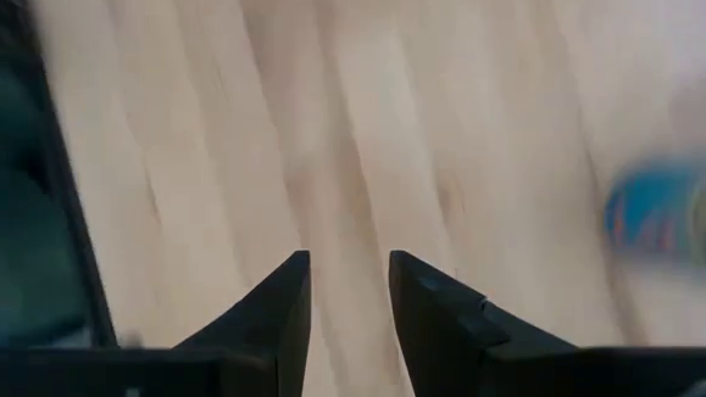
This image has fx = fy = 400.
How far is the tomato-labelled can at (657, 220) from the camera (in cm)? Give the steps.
True size ≈ 5.0 cm
Endpoints: (657, 163), (657, 253)
Apparent size = 253 - 163 = 90 px
Depth = focal length · true size / apparent size = 400 · 5.0 / 90 = 22.2 cm
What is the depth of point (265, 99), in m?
0.252
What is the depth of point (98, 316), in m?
0.280
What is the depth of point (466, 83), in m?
0.235
